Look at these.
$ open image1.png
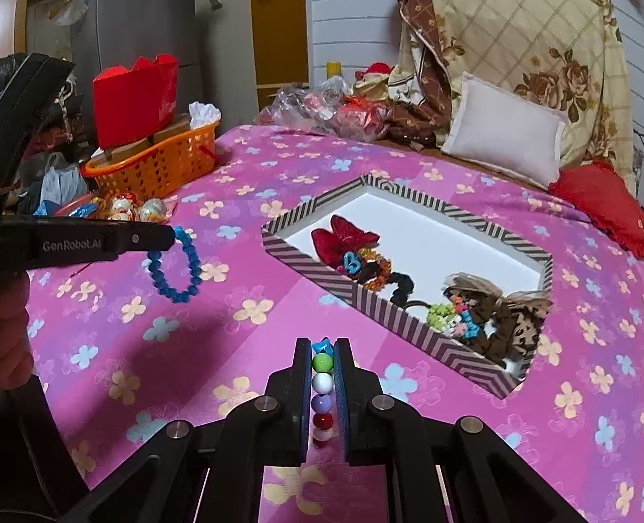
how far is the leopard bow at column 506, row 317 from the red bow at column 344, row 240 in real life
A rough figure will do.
0.20 m

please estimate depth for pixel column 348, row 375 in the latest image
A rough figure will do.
0.09 m

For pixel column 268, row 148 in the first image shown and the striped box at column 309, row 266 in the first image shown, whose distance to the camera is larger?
Pixel column 268, row 148 in the first image shown

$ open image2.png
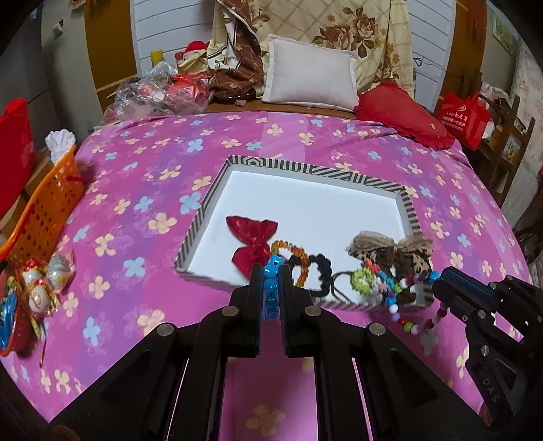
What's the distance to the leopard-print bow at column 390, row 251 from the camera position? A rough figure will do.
0.25 m

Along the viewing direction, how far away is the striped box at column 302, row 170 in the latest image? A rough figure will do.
0.35 m

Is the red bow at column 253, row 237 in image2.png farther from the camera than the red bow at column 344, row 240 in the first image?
No

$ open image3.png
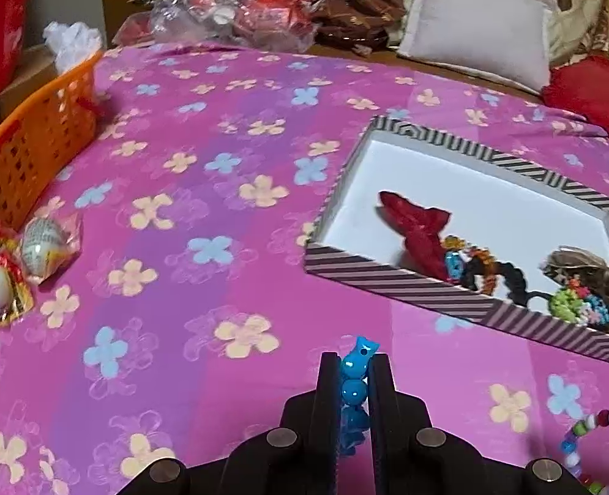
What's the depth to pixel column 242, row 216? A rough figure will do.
0.35 m

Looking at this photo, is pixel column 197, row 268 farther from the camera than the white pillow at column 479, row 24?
No

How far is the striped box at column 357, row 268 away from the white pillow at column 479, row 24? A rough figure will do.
0.85 m

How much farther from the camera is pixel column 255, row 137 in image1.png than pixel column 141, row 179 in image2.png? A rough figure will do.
0.39 m

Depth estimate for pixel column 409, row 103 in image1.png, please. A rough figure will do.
0.83 m

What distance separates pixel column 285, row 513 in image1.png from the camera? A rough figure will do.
0.14 m

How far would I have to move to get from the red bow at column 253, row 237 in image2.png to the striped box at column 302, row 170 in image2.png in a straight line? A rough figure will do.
0.16 m

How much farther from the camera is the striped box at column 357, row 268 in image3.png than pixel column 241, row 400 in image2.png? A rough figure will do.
0.12 m

